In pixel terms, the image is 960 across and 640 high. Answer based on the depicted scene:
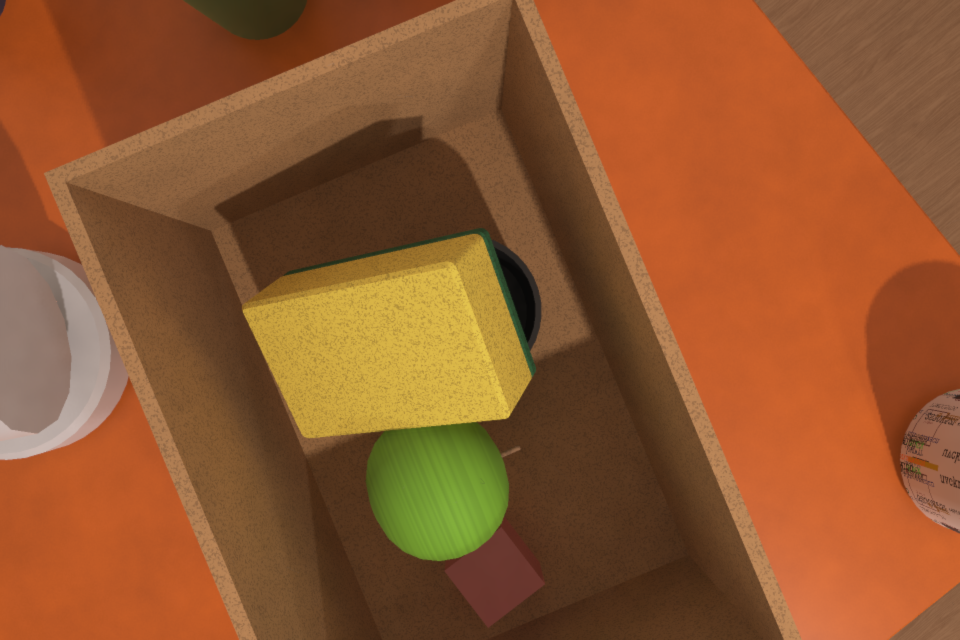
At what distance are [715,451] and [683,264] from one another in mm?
192

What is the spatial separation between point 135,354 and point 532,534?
0.260 m

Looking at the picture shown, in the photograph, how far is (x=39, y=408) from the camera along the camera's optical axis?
0.384 meters

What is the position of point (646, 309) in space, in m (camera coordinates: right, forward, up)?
(0.064, 0.309, 0.004)

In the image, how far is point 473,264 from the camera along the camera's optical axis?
12.92 inches

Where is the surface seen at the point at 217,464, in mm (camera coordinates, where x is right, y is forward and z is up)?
(-112, 341, -62)

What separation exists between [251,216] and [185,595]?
0.230 m

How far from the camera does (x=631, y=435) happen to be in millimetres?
476

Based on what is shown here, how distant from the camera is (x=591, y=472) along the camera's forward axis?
1.560 feet

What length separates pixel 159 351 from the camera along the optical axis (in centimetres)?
33.0

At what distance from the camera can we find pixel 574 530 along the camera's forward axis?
0.475m

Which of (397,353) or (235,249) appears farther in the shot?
(235,249)

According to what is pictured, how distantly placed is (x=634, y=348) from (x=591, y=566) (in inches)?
6.76

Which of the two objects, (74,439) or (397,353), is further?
(74,439)

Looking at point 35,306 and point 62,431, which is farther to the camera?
point 62,431

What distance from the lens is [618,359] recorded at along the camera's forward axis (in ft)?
1.409

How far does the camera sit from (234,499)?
0.343 meters
